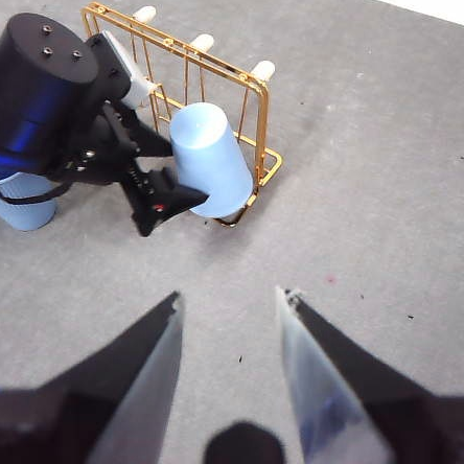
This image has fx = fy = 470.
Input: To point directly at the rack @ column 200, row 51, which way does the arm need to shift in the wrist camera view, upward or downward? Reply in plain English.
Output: In image space, the end effector points at the rack @ column 200, row 51 after moving up.
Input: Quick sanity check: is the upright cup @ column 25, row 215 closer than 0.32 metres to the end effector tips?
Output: No
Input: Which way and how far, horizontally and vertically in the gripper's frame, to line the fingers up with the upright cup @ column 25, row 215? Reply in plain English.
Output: To line the gripper up with the upright cup @ column 25, row 215 in its own frame, it should move 0.229 metres to the left and 0.117 metres down.
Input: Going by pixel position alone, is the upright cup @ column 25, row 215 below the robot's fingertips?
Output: No.
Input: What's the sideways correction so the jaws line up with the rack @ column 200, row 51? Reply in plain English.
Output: The side-to-side move that centers the gripper on the rack @ column 200, row 51 is 0.033 metres to the left.
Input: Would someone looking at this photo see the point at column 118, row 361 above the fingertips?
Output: No.
